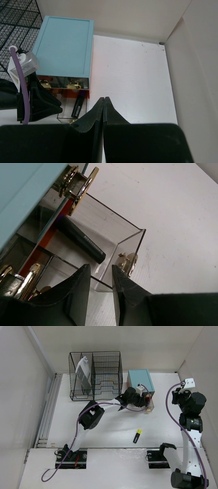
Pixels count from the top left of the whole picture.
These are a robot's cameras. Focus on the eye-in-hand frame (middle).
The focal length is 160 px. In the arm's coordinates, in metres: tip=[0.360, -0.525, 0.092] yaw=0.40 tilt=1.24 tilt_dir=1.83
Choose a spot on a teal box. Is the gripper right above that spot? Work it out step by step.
Teal box: at (10, 190)
Where the gripper would land: (80, 279)
Offset right in the image ≈ -0.065 m
Offset up in the image ≈ 0.011 m
Image right, in the arm's axes = (cos(yaw), sin(yaw)) = (cos(0.40), sin(0.40)) = (0.921, 0.389)
Image up, in the arm's axes = (-sin(yaw), cos(yaw)) = (-0.389, 0.921)
Move = offset right × image right + offset up × image up = -0.065 × (0.921, 0.389) + 0.011 × (-0.389, 0.921) = (-0.064, -0.015) m
New position = tip + move = (0.360, -0.525) + (-0.064, -0.015) = (0.296, -0.540) m
Distance to move = √((-0.064)² + (-0.015)²) = 0.066 m
Lined up (within 0.02 m)? 0.066 ≥ 0.02, so no
